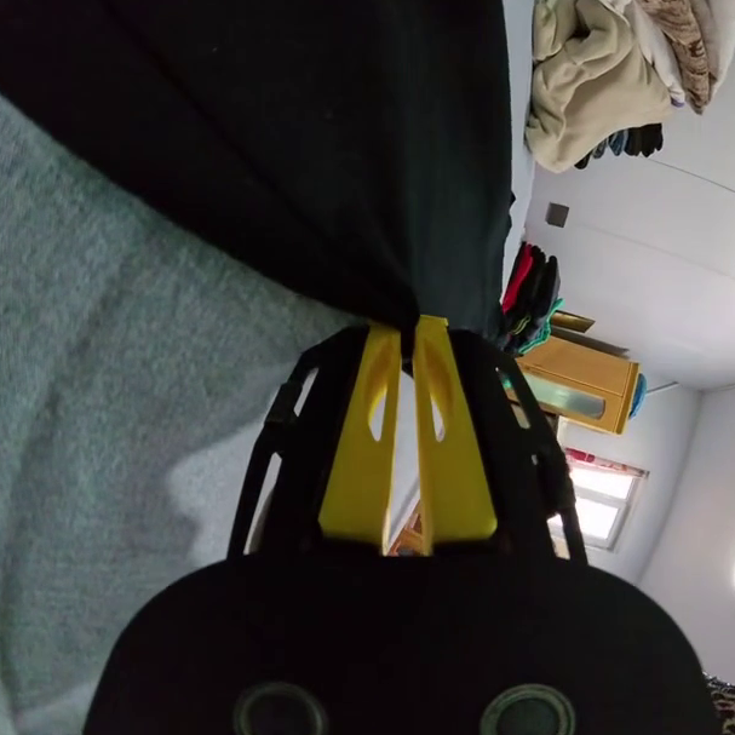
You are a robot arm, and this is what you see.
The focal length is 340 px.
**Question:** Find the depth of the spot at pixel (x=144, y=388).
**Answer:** Around 3 in.

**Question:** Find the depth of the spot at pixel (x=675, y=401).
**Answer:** Around 98 in.

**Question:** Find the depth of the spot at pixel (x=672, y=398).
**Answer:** Around 99 in.

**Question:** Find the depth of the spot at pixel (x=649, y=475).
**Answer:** Around 101 in.

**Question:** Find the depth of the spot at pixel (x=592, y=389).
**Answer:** Around 94 in.

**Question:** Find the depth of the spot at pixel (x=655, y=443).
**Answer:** Around 100 in.

